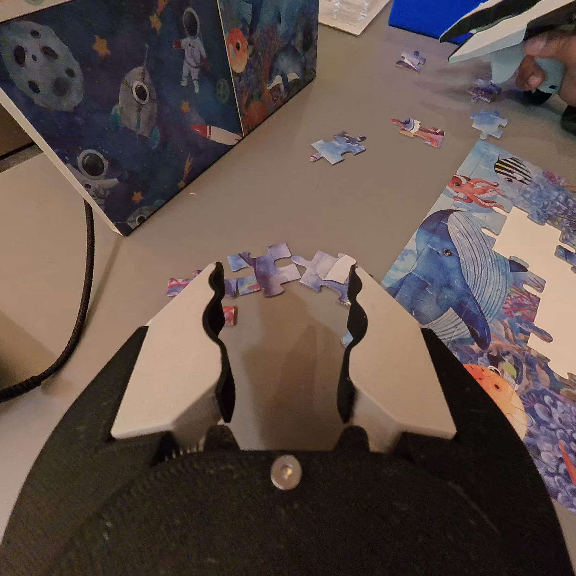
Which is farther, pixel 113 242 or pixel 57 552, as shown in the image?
pixel 113 242

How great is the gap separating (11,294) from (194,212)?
0.128 m

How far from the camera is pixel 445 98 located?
0.333 metres

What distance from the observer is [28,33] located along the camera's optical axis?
118mm

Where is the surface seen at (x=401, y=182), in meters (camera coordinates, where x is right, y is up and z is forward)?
(0.109, 0.101, 0.253)

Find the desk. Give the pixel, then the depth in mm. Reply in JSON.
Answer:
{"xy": [282, 190], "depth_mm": 235}

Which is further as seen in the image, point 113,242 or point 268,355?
point 113,242

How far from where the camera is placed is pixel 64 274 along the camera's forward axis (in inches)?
7.02

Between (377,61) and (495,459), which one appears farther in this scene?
(377,61)

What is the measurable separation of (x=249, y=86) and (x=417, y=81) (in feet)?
0.812

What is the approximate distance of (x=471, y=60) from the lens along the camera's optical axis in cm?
39.0

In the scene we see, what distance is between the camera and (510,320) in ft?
0.630

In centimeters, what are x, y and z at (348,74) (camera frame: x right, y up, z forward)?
(7.7, 27.1, 34.0)

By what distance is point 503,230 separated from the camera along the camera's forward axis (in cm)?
23.5

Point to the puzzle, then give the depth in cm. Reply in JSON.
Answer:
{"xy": [485, 319], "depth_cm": 19.0}

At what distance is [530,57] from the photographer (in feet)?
1.012

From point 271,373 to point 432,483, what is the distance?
0.120 meters

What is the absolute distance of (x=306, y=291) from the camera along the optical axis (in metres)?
0.189

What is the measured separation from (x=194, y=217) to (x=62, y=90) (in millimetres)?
96
